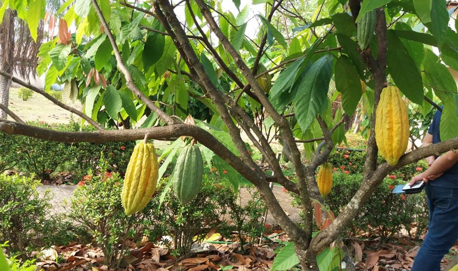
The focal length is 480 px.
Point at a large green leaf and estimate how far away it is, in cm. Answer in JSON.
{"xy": [313, 91], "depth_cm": 134.0}
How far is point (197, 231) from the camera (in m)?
3.02
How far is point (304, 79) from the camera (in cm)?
136.0
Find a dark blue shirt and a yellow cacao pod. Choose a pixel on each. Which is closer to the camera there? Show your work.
Dark blue shirt: at (453, 170), depth: about 255.2 cm
Yellow cacao pod: at (391, 125), depth: about 123.2 cm
Comparison: 123.2 < 255.2
Closer to the camera: yellow cacao pod
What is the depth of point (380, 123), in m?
1.25
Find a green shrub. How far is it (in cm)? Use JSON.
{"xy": [109, 216], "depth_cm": 272.3}
